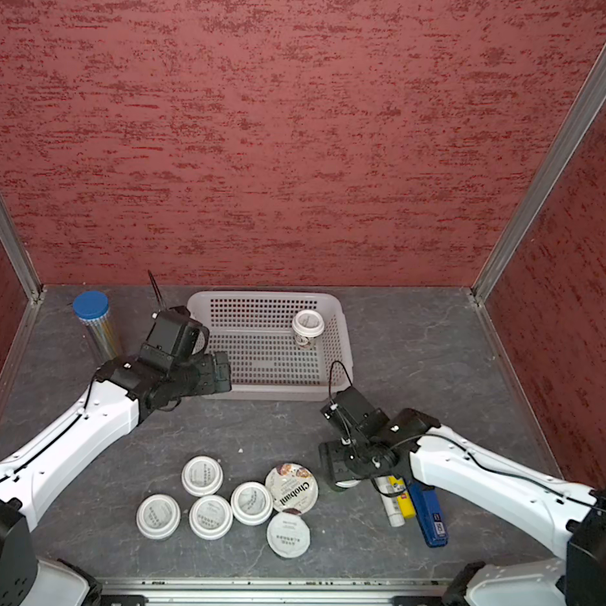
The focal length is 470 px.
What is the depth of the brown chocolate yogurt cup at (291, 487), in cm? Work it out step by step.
Physical span ≈ 8.9 cm
Endpoints: (291, 461), (291, 513)
Span in pixels = 513 - 461 = 52 px
Distance from the camera = focal length · physical span / span in pixels = 470 · 8.9 / 52 = 80.4 cm
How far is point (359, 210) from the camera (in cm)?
108.4
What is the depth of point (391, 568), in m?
0.813
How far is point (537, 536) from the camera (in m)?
0.479
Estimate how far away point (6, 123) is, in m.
0.932
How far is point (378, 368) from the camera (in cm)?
108.4
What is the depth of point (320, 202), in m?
1.067
